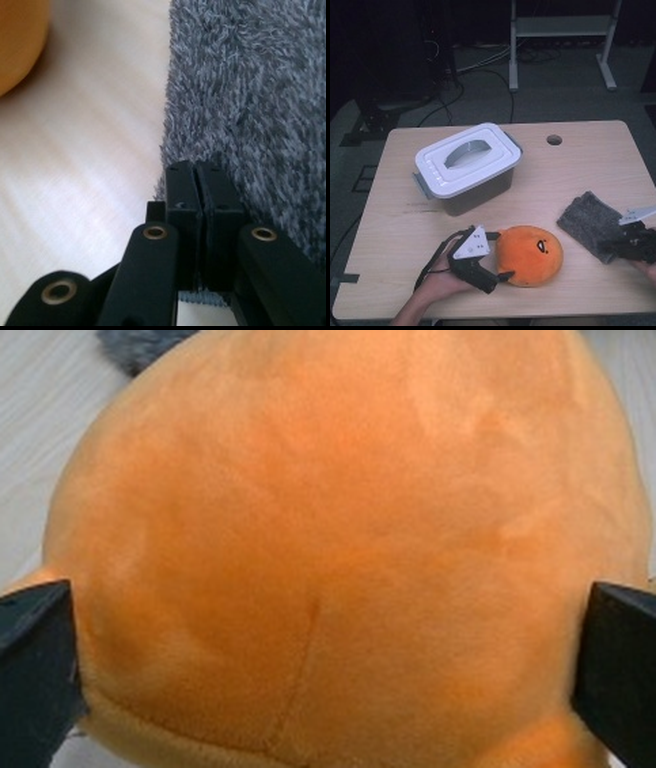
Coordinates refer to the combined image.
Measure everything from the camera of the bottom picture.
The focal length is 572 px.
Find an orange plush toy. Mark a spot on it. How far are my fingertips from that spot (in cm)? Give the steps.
Where the fingertips would meet: at (324, 607), depth ≈ 11.4 cm
Orange plush toy: at (350, 518), depth ≈ 8.1 cm
Forward = object depth − fingertip depth = 8.1 − 11.4 = -3.3 cm
Right of the fingertips ≈ 0.1 cm
Down from the fingertips ≈ -1.5 cm
Straight-line distance = √(forward² + right² + down²) = √((-3.3)² + 0.1² + (-1.5)²) = 3.6 cm
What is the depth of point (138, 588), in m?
0.089
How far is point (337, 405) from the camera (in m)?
0.082
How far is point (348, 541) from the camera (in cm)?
8.1
